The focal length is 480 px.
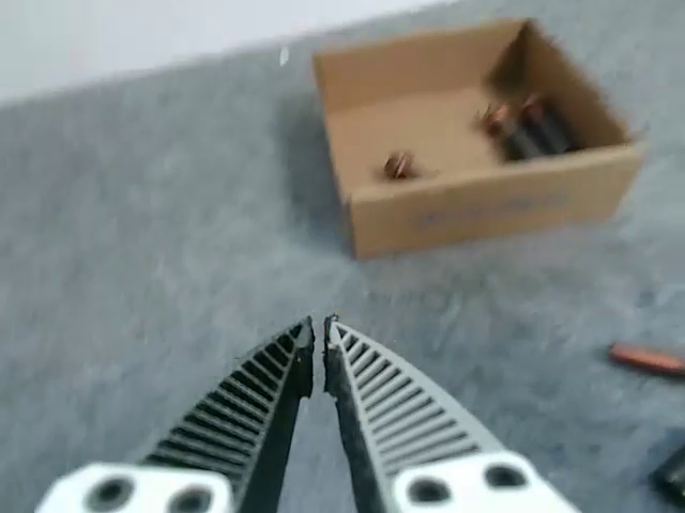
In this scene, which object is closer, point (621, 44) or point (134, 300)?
point (134, 300)

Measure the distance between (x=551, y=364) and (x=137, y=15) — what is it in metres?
0.41

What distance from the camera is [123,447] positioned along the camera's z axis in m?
0.23

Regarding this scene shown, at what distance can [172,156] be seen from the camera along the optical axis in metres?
0.36

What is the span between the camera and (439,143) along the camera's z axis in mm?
331

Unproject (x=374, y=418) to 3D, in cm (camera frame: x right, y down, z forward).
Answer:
(0.6, 3.1, 9.2)

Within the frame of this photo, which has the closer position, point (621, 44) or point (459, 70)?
point (459, 70)

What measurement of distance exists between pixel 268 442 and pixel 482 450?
3.9 cm

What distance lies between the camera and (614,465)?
200 mm

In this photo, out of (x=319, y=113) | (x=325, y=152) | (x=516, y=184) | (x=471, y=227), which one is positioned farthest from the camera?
(x=319, y=113)

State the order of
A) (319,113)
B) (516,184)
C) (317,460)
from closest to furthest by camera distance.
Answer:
(317,460)
(516,184)
(319,113)

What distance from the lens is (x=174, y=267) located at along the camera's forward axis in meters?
0.29

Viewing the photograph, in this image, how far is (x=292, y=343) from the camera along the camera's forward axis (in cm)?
11.9

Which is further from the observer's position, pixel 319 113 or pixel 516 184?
pixel 319 113

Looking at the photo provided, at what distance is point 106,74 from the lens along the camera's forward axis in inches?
17.11

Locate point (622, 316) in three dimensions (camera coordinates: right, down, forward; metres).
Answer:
(0.139, 0.030, 0.240)

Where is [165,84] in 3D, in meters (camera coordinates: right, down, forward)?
(-0.155, -0.150, 0.424)

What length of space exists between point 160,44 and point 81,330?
27.7cm

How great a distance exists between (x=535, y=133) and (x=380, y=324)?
0.17m

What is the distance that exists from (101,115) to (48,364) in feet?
0.76

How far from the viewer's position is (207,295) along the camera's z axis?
277 mm

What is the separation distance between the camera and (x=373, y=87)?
352 millimetres

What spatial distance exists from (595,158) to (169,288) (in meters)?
0.24
